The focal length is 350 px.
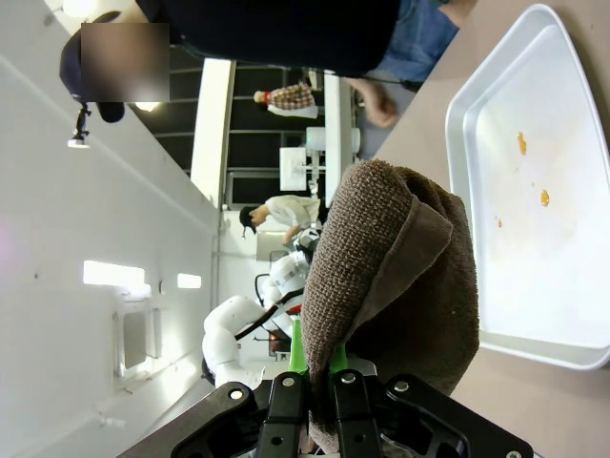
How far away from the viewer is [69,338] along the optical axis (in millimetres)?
1873

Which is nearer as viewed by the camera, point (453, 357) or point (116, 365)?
point (453, 357)

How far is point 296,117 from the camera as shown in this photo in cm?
588.1

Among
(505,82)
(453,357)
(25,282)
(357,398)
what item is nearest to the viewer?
(357,398)

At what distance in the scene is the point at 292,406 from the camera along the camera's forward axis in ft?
0.305

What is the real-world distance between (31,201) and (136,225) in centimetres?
145.6

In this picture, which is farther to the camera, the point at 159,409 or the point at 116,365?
the point at 159,409

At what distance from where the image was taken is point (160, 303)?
3.491 meters

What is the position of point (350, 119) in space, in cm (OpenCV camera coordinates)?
(28.1, -72.1, 208.1)

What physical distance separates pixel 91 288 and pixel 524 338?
2.660m

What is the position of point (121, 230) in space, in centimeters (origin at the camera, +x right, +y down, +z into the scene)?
(-158.7, -4.6, 273.8)

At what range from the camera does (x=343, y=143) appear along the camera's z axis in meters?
2.036

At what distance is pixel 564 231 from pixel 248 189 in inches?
223.03

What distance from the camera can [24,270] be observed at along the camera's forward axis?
1511 millimetres

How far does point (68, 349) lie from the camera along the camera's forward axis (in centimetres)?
184.1

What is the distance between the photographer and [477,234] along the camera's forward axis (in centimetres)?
45.9

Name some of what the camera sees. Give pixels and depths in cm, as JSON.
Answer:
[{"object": "brown towel", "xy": [391, 267], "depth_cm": 11.2}]

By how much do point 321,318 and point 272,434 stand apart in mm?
43
